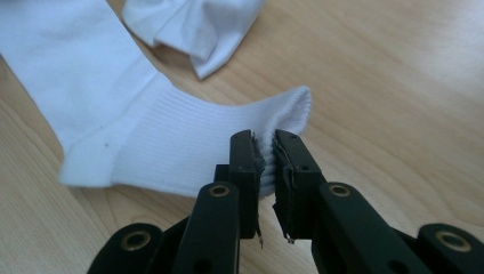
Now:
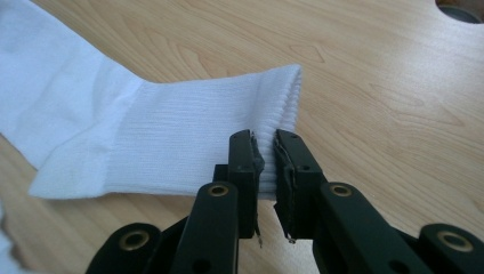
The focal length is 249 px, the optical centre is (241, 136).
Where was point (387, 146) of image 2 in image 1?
[421, 45]
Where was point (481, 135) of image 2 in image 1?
out of view
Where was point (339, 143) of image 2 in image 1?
[383, 41]
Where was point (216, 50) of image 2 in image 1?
out of view
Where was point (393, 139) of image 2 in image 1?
[426, 41]
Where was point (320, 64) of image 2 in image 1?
out of view
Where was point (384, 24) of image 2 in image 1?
out of view
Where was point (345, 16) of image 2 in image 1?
out of view
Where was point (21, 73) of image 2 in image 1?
out of view
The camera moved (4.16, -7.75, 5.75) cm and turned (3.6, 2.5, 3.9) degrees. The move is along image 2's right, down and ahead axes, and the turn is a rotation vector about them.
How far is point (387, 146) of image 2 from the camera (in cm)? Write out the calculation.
Same point in image 1: (421, 45)
Lens distortion: small
Corrected for the turn = (421, 45) rotated by (-3.6, -2.5, -3.9) degrees = (396, 54)
Shift in y = 54 - 146 = -92 px
Pixels from centre = 54 - 136 = -82 px
Depth = (focal length * move down - pixels from centre * move ahead) / shift = (249 * (-7.75) - (-82) * 5.75) / (-92) = (-1929.75 - (-471.5)) / (-92) = -1458.25 / (-92) = 15.9 cm
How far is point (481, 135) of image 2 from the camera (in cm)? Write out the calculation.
Same point in image 1: out of view, so can't triangulate
Depth by eye: about 15.5 cm
